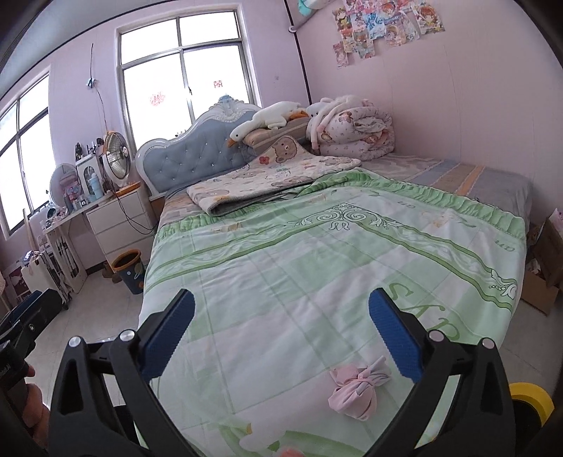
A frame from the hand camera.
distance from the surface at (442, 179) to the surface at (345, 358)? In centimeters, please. 101.6 centimeters
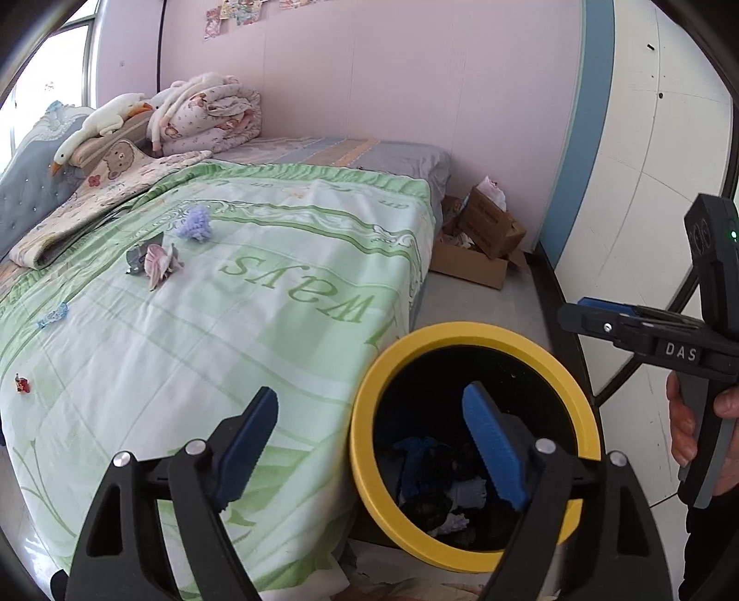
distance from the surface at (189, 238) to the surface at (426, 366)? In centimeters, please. 46.5 centimeters
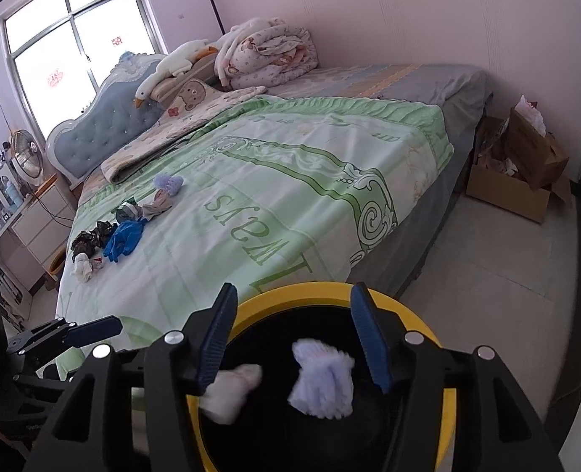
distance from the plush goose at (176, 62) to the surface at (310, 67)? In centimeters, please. 105.1 centimeters
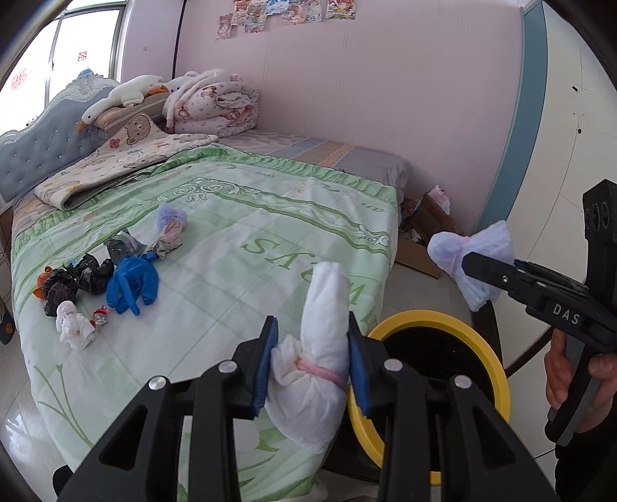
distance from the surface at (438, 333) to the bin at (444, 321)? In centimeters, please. 2.3 centimeters
